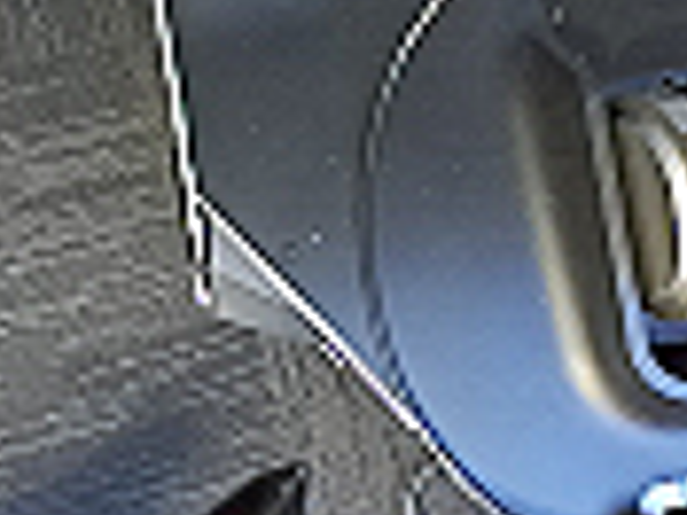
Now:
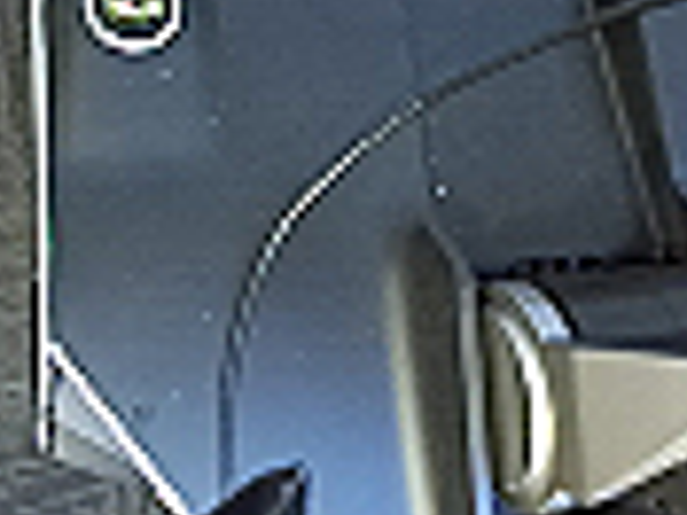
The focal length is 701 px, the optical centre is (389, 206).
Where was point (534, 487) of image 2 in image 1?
[684, 291]
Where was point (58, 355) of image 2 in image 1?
[204, 204]
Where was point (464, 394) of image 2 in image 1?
[602, 211]
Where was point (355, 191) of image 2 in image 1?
[465, 18]
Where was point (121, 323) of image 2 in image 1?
[255, 171]
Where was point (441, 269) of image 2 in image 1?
[564, 84]
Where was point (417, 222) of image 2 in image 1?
[532, 38]
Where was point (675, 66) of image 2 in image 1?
out of view
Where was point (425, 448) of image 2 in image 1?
[567, 269]
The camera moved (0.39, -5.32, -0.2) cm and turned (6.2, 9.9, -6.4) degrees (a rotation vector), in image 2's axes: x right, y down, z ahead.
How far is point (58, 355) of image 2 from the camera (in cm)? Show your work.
In image 1: (204, 204)
Lens distortion: small
Corrected for the turn = (204, 204) rotated by (-6.2, -9.9, 6.4) degrees = (63, 253)
Disparity in y = 253 − 355 = -102 px
Pixels from centre = 253 − 206 = 47 px
Depth = (focal length × move down − pixels from centre × move ahead) / disparity = (701 × (-5.32) − 47 × (-0.2)) / (-102) = (-3729.32 − (-9.4)) / (-102) = -3719.92 / (-102) = 36.5 cm
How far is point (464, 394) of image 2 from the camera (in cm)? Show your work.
In image 1: (602, 211)
Lens distortion: small
Corrected for the turn = (602, 211) rotated by (-6.2, -9.9, 6.4) degrees = (470, 302)
Disparity in y = 302 − 394 = -92 px
Pixels from centre = 302 − 206 = 96 px
Depth = (focal length × move down − pixels from centre × move ahead) / disparity = (701 × (-5.32) − 96 × (-0.2)) / (-92) = (-3729.32 − (-19.2)) / (-92) = -3710.12 / (-92) = 40.3 cm
